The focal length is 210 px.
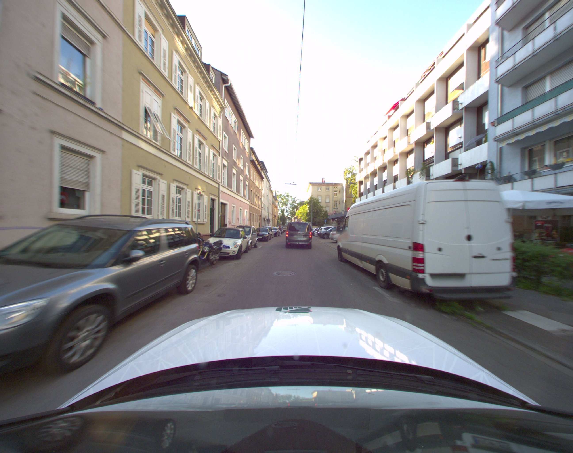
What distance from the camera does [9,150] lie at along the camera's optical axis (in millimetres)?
4674

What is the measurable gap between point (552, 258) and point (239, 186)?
23.5m

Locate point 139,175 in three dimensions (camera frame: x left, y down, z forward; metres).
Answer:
(6.02, -1.94, 8.52)

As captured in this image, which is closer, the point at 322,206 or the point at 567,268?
the point at 567,268

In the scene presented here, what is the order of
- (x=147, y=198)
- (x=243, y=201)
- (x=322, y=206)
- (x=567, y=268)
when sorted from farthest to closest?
(x=322, y=206), (x=243, y=201), (x=147, y=198), (x=567, y=268)

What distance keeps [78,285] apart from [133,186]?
722cm

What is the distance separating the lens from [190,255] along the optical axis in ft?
16.0

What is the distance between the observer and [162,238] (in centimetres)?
401

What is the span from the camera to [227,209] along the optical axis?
20.5m

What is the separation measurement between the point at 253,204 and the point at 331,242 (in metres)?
15.9

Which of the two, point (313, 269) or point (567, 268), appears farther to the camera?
point (313, 269)

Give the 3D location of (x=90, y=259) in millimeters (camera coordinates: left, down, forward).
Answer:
(2659, 449, 2851)

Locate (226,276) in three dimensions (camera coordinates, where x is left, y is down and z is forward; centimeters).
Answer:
(196, 154, 658)

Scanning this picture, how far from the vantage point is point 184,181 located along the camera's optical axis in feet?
39.8

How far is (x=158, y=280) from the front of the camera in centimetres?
368

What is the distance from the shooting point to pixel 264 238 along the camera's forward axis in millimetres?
21939

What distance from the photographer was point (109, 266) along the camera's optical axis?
112 inches

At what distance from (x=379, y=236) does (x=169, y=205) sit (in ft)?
32.3

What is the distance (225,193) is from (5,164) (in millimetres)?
15082

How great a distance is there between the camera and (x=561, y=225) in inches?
419

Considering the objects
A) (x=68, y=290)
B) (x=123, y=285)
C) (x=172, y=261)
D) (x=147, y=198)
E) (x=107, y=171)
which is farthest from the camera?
(x=147, y=198)

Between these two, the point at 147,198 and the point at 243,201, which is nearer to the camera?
the point at 147,198

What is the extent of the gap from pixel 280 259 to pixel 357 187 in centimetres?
5108
